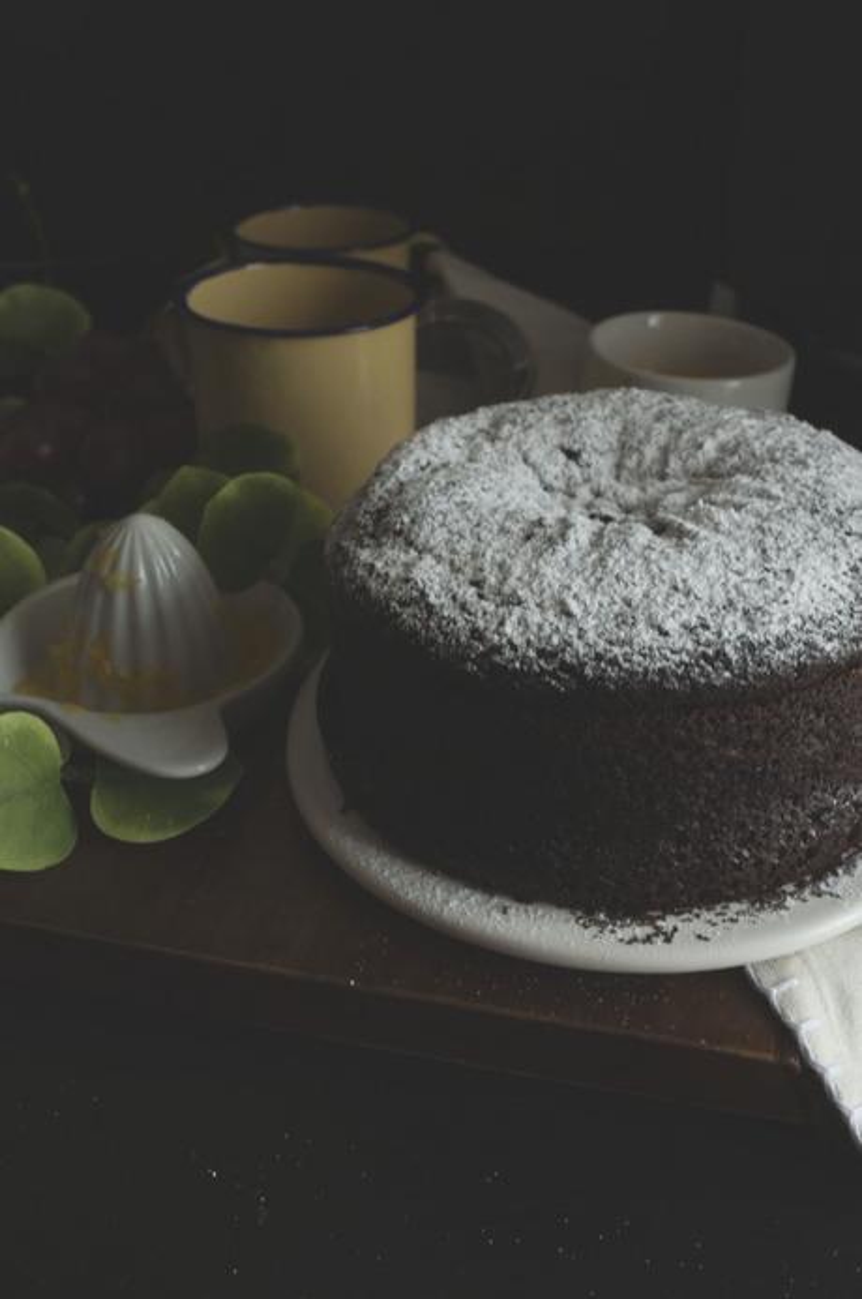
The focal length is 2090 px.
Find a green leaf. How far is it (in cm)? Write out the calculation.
Pixel: (156, 801)
Opposite edges: (90, 810), (235, 788)
Apparent size = √((235 − 90)² + (810 − 788)²) = 147 px
True size ≈ 4.8 cm
Distance from the camera = focal length × true size / apparent size = 2090 × 4.8 / 147 = 68.2 cm
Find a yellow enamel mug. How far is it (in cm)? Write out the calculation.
Pixel: (306, 360)
Opposite edges: (180, 287), (415, 424)
Apparent size = √((415 − 180)² + (424 − 287)²) = 272 px
True size ≈ 10.5 cm
Distance from the camera = focal length × true size / apparent size = 2090 × 10.5 / 272 = 80.7 cm
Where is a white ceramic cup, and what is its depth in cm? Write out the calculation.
Pixel: (692, 358)
Opposite edges: (589, 345), (793, 370)
Apparent size = √((793 − 589)² + (370 − 345)²) = 206 px
True size ≈ 8.6 cm
Distance from the camera = focal length × true size / apparent size = 2090 × 8.6 / 206 = 87.3 cm
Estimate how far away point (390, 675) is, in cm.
65.6
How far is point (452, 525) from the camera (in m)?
0.666
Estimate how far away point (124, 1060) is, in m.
0.667
